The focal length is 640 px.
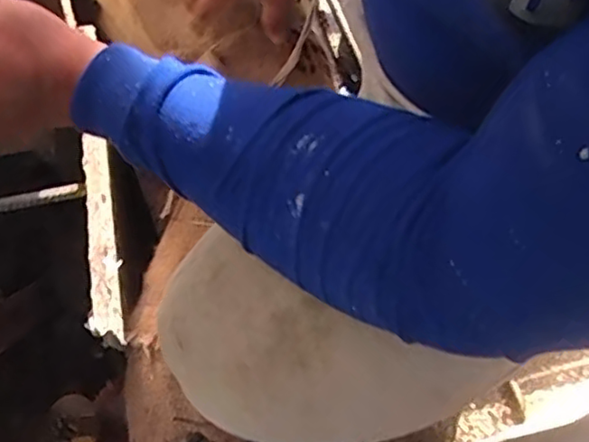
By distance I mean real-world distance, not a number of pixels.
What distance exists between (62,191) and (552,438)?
1.753ft

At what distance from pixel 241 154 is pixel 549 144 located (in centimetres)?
16.0

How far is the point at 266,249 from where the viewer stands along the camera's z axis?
1.135ft

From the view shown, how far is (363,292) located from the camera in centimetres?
31.4

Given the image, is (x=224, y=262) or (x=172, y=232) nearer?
(x=224, y=262)

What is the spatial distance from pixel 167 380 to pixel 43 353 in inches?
11.48

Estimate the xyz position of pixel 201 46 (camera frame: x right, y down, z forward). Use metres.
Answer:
(-0.105, -0.196, 0.710)

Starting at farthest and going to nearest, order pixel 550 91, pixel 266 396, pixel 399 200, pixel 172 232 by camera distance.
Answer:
pixel 172 232 > pixel 266 396 > pixel 399 200 > pixel 550 91

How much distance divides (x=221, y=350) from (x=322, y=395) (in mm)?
69

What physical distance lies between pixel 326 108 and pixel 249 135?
0.145 ft

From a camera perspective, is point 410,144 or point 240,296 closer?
point 410,144

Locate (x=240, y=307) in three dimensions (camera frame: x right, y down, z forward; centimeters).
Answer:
(-3.4, 5.4, 39.8)

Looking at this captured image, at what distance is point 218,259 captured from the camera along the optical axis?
417 millimetres

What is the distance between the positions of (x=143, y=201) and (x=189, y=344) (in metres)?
0.478

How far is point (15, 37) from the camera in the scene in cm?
32.0

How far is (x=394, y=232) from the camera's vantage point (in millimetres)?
304

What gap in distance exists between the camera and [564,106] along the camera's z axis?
0.690 feet

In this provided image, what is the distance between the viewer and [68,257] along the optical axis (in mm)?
860

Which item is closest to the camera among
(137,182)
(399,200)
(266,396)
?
(399,200)

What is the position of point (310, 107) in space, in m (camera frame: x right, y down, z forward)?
(0.008, -0.061, 0.344)

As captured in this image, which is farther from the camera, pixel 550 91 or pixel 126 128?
pixel 126 128

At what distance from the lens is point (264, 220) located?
0.337 m

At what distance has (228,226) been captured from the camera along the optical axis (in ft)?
1.154
